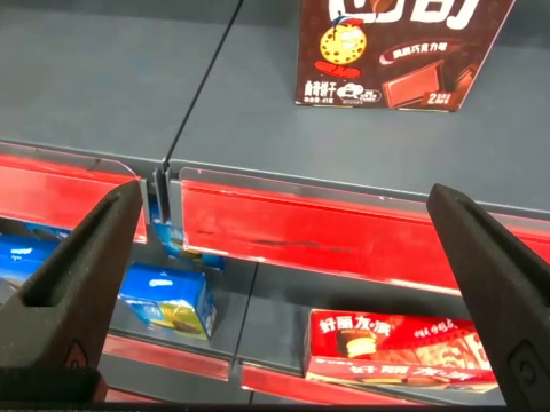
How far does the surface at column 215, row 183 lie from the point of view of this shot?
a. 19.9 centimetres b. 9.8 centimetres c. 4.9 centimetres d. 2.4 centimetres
a
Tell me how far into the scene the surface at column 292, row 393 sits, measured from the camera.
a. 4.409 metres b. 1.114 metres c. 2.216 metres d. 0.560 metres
d
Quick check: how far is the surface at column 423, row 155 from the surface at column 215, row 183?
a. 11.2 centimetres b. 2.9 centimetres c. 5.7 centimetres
a
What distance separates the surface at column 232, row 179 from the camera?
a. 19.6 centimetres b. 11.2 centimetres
a
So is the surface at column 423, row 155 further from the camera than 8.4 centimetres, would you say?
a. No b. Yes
b
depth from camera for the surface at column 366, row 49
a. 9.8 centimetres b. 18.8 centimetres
b
